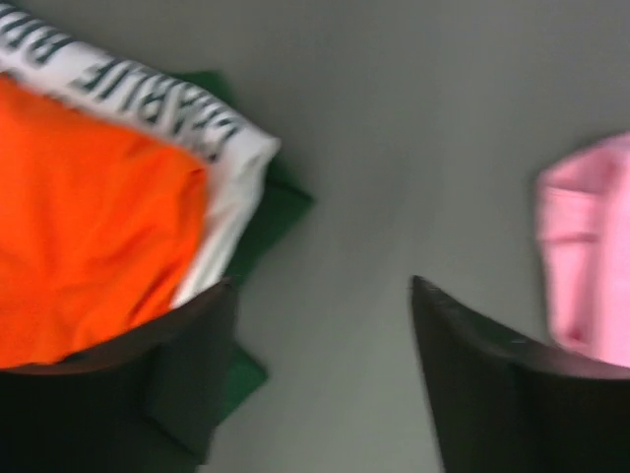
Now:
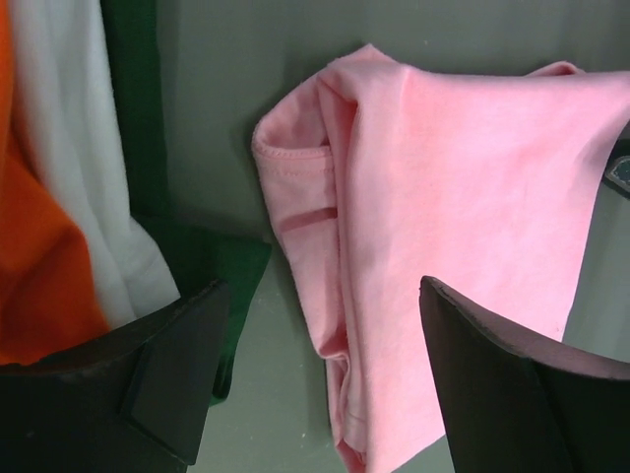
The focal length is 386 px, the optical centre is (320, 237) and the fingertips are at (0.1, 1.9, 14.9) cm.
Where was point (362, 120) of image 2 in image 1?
[624, 181]
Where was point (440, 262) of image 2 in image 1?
out of view
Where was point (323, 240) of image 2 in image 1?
[579, 256]
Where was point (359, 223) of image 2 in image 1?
[611, 246]
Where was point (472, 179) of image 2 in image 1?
out of view
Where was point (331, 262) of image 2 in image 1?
[582, 272]
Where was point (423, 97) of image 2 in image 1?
out of view
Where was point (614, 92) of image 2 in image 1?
out of view
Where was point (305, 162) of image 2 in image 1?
[573, 199]
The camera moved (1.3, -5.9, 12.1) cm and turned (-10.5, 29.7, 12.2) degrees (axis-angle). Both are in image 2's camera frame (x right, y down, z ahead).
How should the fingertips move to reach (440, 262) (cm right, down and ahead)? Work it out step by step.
In image 1: out of view, so can't triangulate
Depth ≈ 20.3 cm
Right of the camera = (x - centre x) * depth / focal length = (440 - 320) * 20.3 / 386 = 6.3 cm
Down from the camera = (y - centre y) * depth / focal length = (262 - 237) * 20.3 / 386 = 1.3 cm
From the fingertips = (right, down, depth) - fingertips = (6.3, 1.3, 20.3) - (0.1, 1.9, 14.9) = (6.2, -0.6, 5.4) cm
Between the fingers? no
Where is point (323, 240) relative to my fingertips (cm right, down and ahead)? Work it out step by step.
In image 1: (579, 256)
Lens distortion: small
With the camera's turn undone = (579, 256) rotated by (10.5, -29.7, -12.2) degrees = (342, 159)
Parallax in y = 159 - 240 = -81 px
Pixels from centre = 159 - 237 = -78 px
Depth = (focal length * move down - pixels from centre * move ahead) / parallax = (386 * (-5.9) - (-78) * 12.1) / (-81) = (-2277.4 - (-943.8)) / (-81) = -1333.6 / (-81) = 16.5 cm
Right of the camera = (x - centre x) * depth / focal length = (323 - 320) * 16.5 / 386 = 0.1 cm
Down from the camera = (y - centre y) * depth / focal length = (240 - 237) * 16.5 / 386 = 0.1 cm
From the fingertips = (right, down, depth) - fingertips = (0.1, 0.1, 16.5) - (0.1, 1.9, 14.9) = (0.0, -1.8, 1.6) cm
Between the fingers? no
